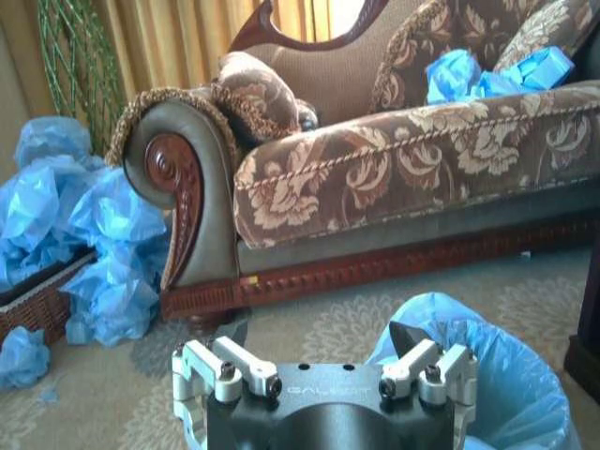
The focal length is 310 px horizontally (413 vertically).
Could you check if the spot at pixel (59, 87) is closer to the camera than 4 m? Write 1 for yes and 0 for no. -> 1
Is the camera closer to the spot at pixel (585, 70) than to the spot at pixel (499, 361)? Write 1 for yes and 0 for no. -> 0
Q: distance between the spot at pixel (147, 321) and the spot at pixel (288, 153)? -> 0.716 m.
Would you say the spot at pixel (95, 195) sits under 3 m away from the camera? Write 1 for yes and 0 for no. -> 1
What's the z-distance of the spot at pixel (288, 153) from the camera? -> 0.892 m.
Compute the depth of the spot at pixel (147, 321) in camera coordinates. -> 1.119 m.
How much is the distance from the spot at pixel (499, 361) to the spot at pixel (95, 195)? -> 1.351 m.
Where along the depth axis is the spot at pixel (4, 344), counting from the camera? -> 0.961 m.
